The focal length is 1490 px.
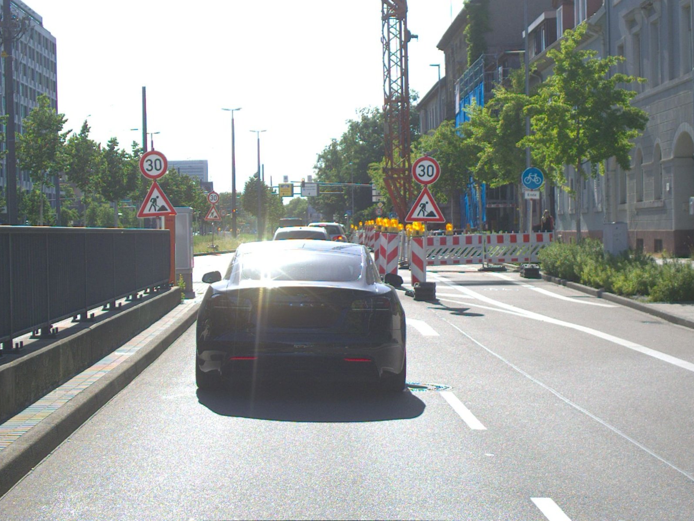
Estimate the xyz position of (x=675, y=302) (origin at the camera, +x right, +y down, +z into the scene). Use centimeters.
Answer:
(629, 81, 2861)

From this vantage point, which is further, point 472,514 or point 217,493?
point 217,493

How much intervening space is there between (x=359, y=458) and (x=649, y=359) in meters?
9.25

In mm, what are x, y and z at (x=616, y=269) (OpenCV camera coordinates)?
(6212, 207, 34361)

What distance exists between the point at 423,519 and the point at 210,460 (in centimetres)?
236

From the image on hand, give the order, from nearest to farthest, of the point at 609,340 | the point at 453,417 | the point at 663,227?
the point at 453,417 → the point at 609,340 → the point at 663,227

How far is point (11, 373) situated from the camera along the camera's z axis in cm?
1041

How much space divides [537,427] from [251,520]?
4.55m

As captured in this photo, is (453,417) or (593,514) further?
(453,417)

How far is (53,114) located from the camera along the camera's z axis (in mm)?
52804

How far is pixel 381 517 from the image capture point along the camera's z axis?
808 centimetres

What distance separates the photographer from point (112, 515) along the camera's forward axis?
8.07 meters

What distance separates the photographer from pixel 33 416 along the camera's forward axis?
10979mm

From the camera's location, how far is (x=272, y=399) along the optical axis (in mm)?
13666

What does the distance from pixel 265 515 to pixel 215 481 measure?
3.10ft

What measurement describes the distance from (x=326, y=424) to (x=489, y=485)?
2958 millimetres

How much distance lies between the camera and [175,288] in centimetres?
2512

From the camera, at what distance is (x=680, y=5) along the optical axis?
44864 millimetres

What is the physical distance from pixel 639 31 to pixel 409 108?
28.0m

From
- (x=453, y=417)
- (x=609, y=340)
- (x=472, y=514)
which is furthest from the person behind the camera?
(x=609, y=340)

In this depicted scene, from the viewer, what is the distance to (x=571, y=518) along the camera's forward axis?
26.7 feet

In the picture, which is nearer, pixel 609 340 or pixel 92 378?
pixel 92 378

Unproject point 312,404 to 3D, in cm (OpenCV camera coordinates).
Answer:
(-31, 129, 1341)
